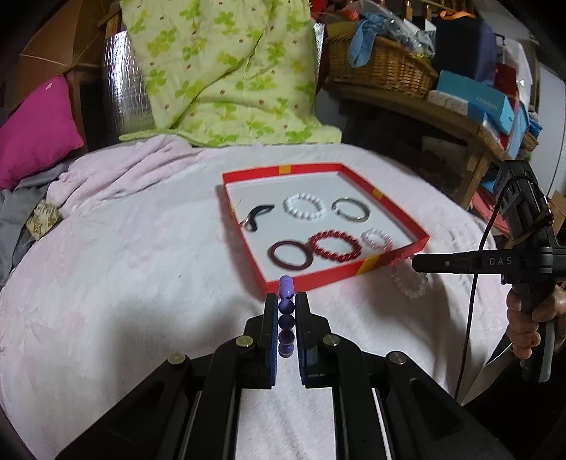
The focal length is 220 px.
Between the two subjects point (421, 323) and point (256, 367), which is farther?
point (421, 323)

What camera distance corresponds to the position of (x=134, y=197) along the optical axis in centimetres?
38.5

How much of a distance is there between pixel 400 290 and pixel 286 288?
18.3 cm

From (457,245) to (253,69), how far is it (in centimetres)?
95.0

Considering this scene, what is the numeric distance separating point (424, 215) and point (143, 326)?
0.516 m

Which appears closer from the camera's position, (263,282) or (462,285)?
(263,282)

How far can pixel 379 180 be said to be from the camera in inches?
19.30

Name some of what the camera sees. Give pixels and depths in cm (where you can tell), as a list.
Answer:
- red bead bracelet (334, 245)
- green floral quilt (226, 71): 65.5 cm
- pink charm (410, 283): 24.6 cm
- red-rimmed tray (308, 280): 21.6 cm
- silver bangle (351, 210)
- purple bead bracelet (286, 311)

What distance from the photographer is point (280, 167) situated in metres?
0.413

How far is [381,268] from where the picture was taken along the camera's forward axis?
26.2 cm

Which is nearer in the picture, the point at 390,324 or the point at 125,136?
the point at 390,324

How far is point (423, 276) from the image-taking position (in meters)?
0.254

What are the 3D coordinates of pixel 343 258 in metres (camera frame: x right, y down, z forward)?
(0.075, 0.019, 0.259)

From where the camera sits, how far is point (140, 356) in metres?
0.156

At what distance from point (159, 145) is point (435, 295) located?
0.650 m

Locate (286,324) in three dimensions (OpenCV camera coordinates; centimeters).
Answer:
(0.2, 4.4, 11.2)

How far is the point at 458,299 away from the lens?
227 millimetres

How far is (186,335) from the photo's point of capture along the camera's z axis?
183 millimetres
